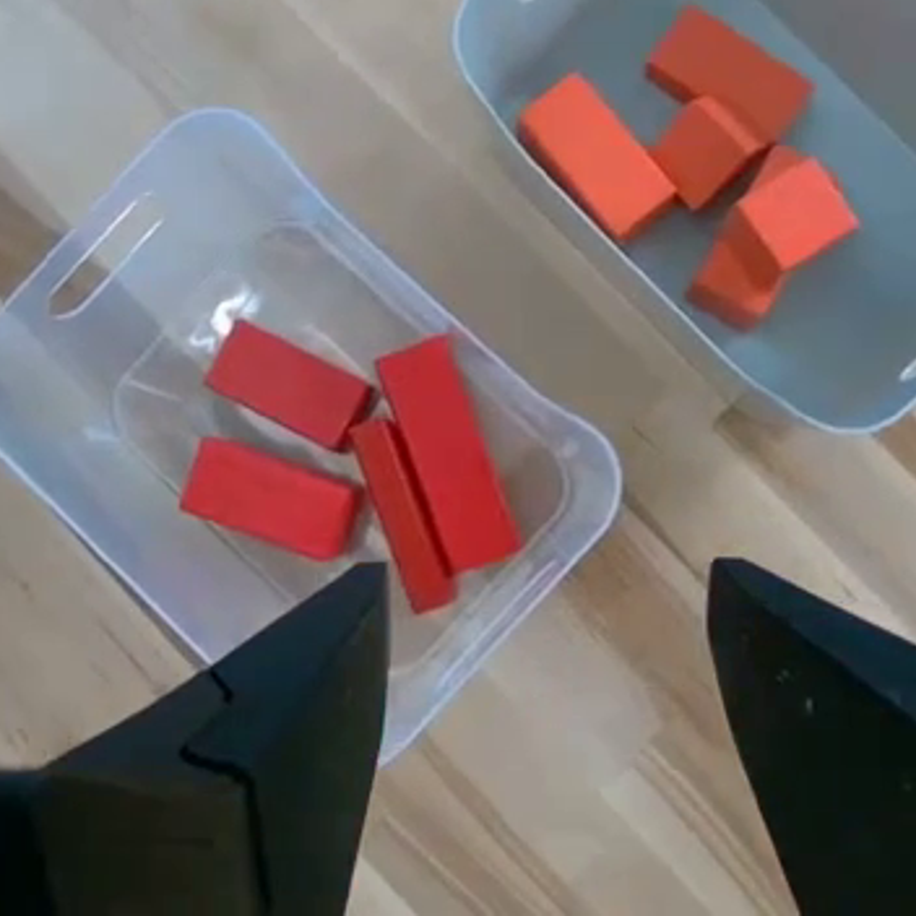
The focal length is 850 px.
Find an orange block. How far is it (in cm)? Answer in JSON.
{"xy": [586, 149], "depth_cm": 31.9}
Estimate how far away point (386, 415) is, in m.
0.344
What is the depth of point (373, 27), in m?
0.360
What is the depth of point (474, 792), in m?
0.337
